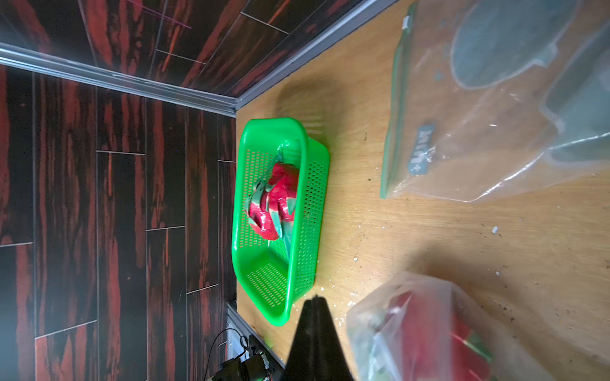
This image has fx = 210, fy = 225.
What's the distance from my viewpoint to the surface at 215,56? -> 538 mm
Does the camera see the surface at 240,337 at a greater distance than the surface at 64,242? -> Yes
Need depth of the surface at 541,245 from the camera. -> 212 mm
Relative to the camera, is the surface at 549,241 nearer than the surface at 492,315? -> Yes
